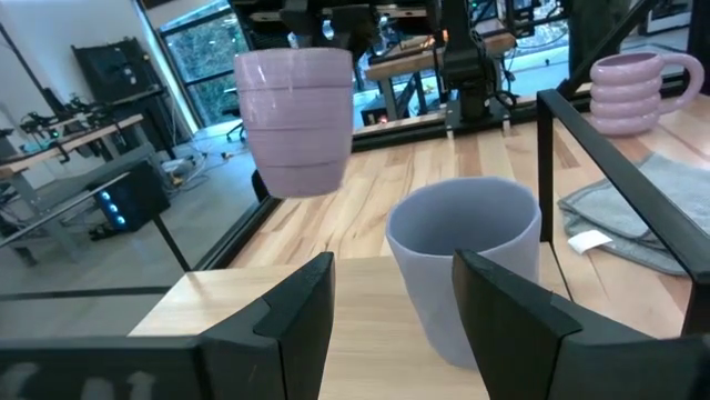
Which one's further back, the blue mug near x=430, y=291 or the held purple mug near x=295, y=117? held purple mug
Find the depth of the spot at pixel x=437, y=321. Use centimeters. 21.8
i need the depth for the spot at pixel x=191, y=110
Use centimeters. 515.0
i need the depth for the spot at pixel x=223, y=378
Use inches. 1.6
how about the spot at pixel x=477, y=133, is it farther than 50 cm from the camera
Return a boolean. True
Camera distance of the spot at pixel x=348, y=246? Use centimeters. 48.7
